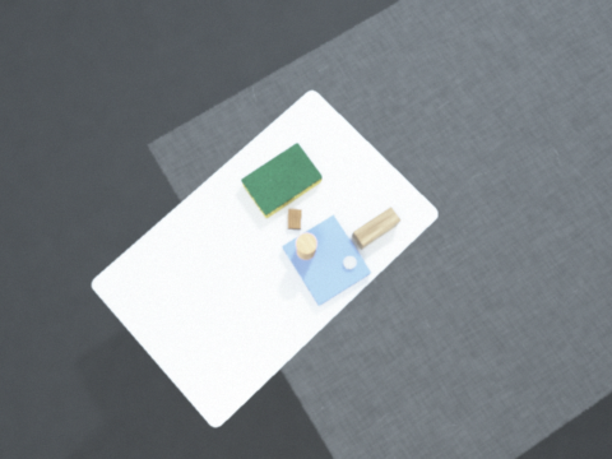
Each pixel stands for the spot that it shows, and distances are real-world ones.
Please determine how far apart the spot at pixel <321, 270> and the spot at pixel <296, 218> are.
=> ~10 cm
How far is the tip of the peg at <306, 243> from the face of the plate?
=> ~6 cm
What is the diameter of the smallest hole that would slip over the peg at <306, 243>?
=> ~3 cm
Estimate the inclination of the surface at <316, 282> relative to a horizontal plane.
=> ~0°
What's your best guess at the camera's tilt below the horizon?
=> ~78°
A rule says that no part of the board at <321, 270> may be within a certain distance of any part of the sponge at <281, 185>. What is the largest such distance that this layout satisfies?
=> ~5 cm
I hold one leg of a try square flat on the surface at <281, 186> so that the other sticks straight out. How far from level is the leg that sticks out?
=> ~90°
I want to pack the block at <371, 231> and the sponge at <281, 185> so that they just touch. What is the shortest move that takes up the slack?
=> ~10 cm
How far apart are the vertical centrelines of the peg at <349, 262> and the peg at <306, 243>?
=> ~7 cm
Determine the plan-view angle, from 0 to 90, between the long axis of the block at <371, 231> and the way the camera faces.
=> ~55°
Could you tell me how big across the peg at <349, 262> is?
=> ~2 cm
